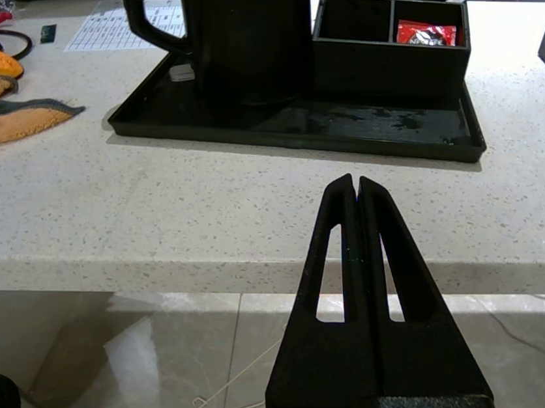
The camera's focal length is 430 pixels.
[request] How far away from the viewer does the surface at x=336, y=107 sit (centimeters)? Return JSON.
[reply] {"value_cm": 46.0}
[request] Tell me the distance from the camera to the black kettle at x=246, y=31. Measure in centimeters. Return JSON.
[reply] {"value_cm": 42.1}
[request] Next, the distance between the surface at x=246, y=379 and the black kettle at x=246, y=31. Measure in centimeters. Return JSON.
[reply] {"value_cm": 95.6}
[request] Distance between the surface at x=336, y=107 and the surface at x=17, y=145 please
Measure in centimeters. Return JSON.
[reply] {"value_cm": 32.0}
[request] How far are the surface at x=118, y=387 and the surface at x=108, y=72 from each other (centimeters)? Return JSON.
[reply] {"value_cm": 90.5}
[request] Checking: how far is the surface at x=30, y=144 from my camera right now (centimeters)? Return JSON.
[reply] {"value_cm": 44.4}
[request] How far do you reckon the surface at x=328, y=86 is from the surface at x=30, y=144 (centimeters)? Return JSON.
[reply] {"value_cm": 30.8}
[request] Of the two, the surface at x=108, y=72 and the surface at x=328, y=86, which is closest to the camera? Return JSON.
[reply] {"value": "surface at x=328, y=86"}
